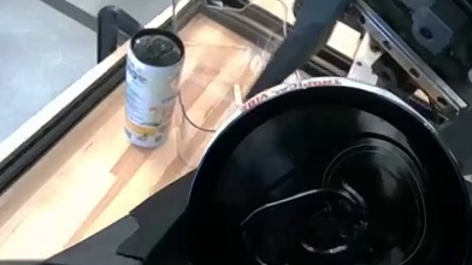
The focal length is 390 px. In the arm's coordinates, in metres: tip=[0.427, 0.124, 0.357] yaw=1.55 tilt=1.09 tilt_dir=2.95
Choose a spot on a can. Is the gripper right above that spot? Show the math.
Can: at (157, 47)
Going straight down, the gripper lands at: (322, 184)
Gap right in the image ≈ -0.089 m
Gap up in the image ≈ 0.255 m
Image right, in the arm's axes = (cos(yaw), sin(yaw)) = (cos(1.55), sin(1.55)) = (0.021, 1.000)
Image up, in the arm's axes = (-sin(yaw), cos(yaw)) = (-1.000, 0.021)
Move = gap right × image right + gap up × image up = -0.089 × (0.021, 1.000) + 0.255 × (-1.000, 0.021) = (-0.257, -0.084) m
New position = tip + move = (0.427, 0.124) + (-0.257, -0.084) = (0.170, 0.040) m
Distance to move = √((-0.257)² + (-0.084)²) = 0.270 m
Lined up (within 0.02 m)? 0.270 ≥ 0.02, so no
